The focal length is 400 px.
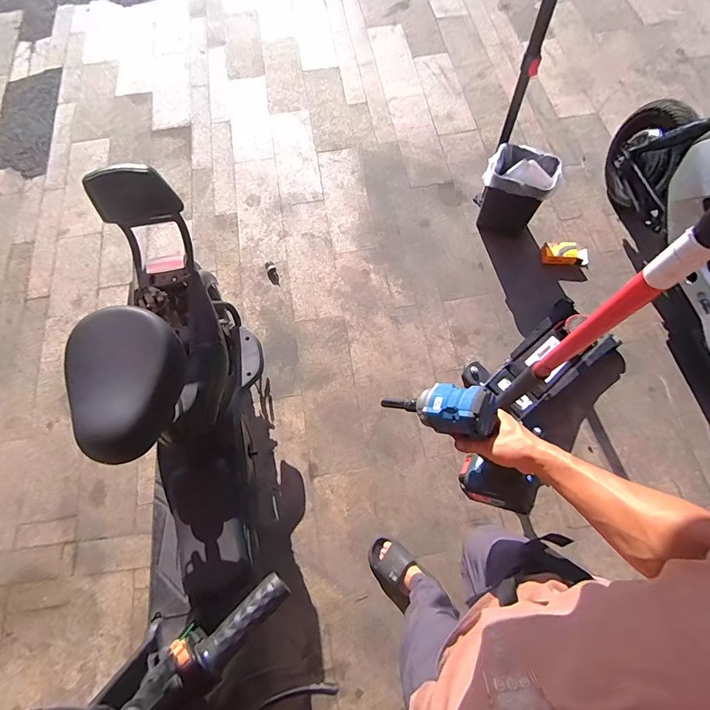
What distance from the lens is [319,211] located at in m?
1.708

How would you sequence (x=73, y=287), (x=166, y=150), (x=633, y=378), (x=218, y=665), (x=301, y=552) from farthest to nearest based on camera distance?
(x=166, y=150) → (x=73, y=287) → (x=633, y=378) → (x=301, y=552) → (x=218, y=665)

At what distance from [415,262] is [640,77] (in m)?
1.349

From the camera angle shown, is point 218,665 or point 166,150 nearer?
point 218,665

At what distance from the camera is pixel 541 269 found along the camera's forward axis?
1559 mm

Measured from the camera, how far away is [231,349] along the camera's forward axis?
124.4cm

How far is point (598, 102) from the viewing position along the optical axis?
188.8cm

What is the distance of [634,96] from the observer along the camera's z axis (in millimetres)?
1797

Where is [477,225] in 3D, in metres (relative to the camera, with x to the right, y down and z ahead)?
(0.487, -0.517, 1.611)

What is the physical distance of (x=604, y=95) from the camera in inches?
73.79

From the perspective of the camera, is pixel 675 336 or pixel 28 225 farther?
pixel 28 225

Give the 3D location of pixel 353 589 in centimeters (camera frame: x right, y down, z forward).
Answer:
(-0.5, 70.1, 120.8)

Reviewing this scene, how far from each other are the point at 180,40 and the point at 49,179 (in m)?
0.989

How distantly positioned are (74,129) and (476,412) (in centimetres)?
233.3

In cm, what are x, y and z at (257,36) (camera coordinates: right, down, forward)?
(-48.9, -160.2, 203.0)

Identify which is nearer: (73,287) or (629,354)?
(629,354)

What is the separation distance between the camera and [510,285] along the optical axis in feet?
5.134

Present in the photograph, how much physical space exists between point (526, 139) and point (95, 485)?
217.6cm

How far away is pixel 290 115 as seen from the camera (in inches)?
75.16

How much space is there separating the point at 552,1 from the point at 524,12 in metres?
1.265

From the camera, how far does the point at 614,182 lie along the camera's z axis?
5.101 ft

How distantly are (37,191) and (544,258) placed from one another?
2174 millimetres

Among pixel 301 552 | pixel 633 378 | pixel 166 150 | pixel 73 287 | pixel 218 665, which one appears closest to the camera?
pixel 218 665
